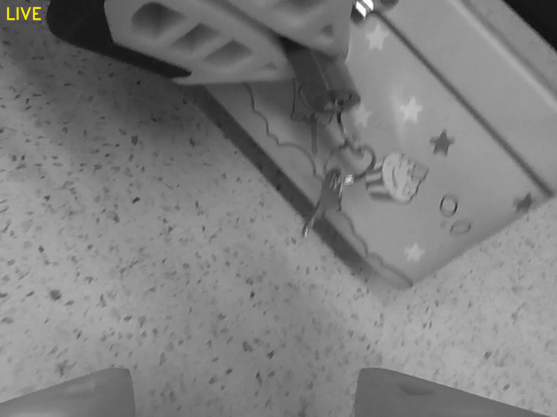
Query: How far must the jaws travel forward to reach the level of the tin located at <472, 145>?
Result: 5.9 centimetres
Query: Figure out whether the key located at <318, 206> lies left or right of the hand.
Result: right
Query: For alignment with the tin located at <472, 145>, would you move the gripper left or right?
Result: right
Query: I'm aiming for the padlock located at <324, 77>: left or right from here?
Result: right
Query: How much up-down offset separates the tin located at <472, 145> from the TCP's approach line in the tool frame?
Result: up: 3.7 centimetres
